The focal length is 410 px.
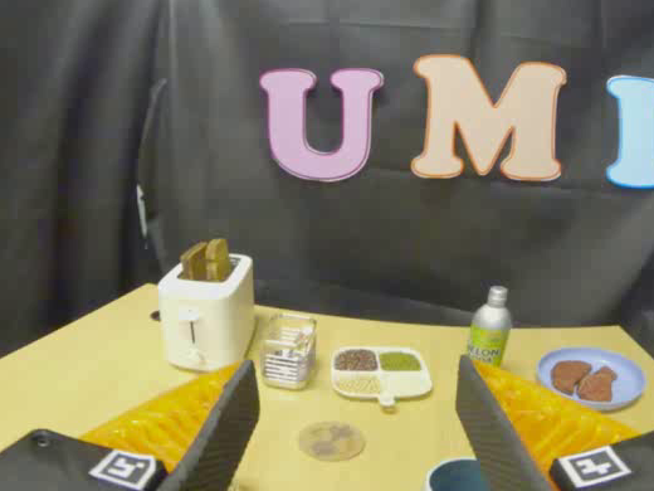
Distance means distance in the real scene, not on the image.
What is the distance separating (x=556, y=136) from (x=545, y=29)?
0.920 feet

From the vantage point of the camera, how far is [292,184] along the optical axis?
0.94 m

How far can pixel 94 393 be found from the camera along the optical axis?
530 millimetres

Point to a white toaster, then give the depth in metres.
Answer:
[205, 317], 0.581 metres

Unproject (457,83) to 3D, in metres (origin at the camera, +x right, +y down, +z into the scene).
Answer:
(0.271, -0.389, 0.776)

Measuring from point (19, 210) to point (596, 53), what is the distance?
1333 millimetres

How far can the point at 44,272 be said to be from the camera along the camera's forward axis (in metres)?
0.80

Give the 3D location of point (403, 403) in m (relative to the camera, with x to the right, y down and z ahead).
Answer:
(0.107, 0.275, 0.572)

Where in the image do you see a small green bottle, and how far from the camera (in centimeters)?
(489, 330), 55.3 centimeters

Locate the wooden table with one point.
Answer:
[58,378]

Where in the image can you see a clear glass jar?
(287, 350)

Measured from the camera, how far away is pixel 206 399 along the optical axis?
0.12 m

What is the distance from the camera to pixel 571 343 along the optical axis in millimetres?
689

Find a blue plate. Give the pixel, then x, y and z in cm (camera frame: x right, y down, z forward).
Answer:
(630, 380), at (48.5, 27.6, 50.9)

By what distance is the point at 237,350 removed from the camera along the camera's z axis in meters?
0.64

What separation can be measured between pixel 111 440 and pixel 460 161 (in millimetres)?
851

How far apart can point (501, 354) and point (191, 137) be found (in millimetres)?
874

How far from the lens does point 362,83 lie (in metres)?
0.83

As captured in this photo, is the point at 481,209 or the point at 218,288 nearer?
the point at 218,288

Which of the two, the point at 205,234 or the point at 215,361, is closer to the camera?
the point at 215,361

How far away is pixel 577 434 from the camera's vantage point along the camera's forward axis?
0.09m

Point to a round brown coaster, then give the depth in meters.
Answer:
[331,441], 0.495 meters
